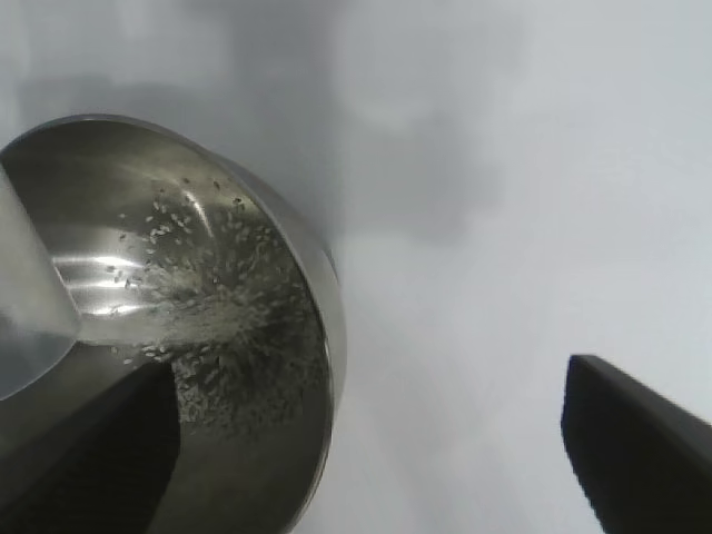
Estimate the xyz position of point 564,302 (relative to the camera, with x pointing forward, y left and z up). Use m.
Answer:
(0.274, -0.098, -0.023)

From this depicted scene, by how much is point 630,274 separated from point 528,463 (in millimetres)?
105

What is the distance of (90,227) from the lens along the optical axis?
313 mm

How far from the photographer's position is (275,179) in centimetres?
31.4

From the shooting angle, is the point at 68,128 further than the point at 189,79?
No

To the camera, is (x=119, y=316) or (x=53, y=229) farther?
(x=119, y=316)

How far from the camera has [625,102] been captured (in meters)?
0.259

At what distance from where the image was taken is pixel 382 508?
0.312 meters

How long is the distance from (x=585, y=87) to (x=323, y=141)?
130mm

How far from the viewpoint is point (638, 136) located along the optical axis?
0.850 ft

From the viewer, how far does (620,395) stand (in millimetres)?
99

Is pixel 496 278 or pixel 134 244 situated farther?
pixel 134 244

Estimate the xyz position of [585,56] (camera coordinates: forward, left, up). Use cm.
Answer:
(26.3, -10.3, 9.0)

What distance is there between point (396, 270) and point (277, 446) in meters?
0.109

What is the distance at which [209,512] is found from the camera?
11.05 inches

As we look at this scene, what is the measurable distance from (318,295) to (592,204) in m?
0.141

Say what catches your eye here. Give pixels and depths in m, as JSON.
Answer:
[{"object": "bowl", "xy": [224, 223], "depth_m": 0.319}]

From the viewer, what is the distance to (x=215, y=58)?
0.318m
